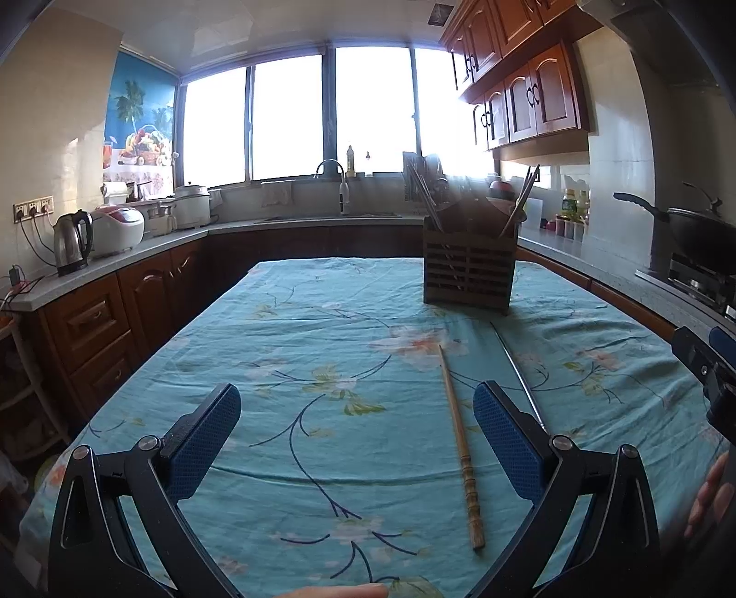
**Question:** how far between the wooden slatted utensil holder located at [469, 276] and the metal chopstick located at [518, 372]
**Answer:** 19.0 cm or so.

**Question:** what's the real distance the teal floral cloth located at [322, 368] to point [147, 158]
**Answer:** approx 226.6 cm

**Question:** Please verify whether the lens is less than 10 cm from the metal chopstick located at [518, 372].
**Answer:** No

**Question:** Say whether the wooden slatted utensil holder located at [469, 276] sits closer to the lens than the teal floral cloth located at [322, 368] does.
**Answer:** No

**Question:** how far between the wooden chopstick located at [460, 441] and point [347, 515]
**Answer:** Roughly 9.9 cm.

